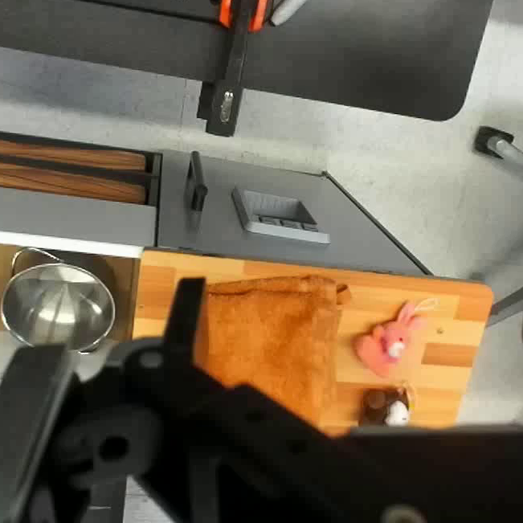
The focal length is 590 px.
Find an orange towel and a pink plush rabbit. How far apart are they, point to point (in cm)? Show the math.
Orange towel: at (275, 315), depth ≈ 61.2 cm
Pink plush rabbit: at (382, 345), depth ≈ 66.3 cm
Offset across the image ≈ 12.7 cm
Depth offset = 66.3 - 61.2 = 5.1 cm
Total distance = √(offset across the image² + depth offset²) = √(12.7² + 5.1²) = 13.7 cm
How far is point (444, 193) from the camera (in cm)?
124.1
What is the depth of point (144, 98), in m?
1.093
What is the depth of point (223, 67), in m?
0.399
